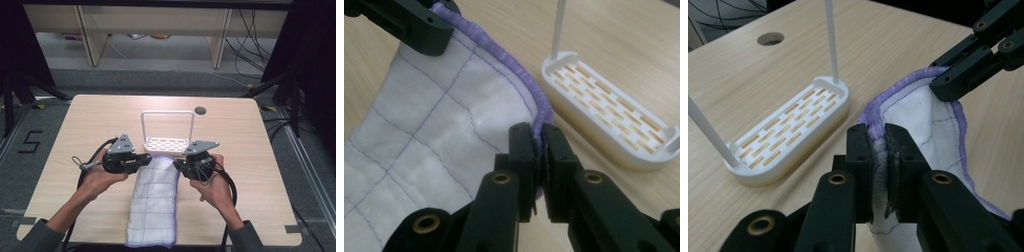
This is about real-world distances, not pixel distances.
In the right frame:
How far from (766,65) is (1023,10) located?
33.8cm

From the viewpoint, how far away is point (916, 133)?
0.116 meters

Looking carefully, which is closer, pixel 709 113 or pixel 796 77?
pixel 709 113

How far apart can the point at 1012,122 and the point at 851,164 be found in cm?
29.9

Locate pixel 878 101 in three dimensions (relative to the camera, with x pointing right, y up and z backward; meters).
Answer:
(0.011, 0.012, -0.111)

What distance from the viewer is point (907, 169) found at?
0.071 meters

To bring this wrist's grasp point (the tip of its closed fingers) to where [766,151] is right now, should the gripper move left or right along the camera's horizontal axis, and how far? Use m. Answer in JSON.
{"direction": "left", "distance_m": 0.106}

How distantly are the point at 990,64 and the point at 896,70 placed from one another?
230 millimetres

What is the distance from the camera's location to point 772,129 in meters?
0.264

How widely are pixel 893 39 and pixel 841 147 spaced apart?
257 millimetres

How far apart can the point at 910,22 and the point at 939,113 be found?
389 mm

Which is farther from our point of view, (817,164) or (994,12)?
(817,164)

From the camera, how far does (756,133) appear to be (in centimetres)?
25.9

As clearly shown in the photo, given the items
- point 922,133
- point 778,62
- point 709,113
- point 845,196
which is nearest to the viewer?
point 845,196

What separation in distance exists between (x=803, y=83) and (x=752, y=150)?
0.133 m

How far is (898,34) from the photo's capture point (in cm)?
43.3

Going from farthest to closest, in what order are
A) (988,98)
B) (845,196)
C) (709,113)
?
(988,98), (709,113), (845,196)

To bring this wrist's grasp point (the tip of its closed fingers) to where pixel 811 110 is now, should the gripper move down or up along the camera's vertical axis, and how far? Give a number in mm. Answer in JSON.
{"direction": "up", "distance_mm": 26}

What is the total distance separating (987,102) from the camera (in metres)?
0.315

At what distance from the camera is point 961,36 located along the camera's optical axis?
430 millimetres

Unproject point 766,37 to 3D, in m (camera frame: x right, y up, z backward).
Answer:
(-0.173, 0.171, -0.437)

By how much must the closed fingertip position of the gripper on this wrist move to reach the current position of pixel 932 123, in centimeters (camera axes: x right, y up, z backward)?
(3.2, 0.9, -1.2)

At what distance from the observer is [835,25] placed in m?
0.455

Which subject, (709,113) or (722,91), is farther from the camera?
(722,91)

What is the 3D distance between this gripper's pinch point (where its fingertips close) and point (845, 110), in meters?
0.177

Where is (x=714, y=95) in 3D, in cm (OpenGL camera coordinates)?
(-19.8, 4.2, -31.8)

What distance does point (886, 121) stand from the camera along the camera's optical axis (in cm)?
10.8
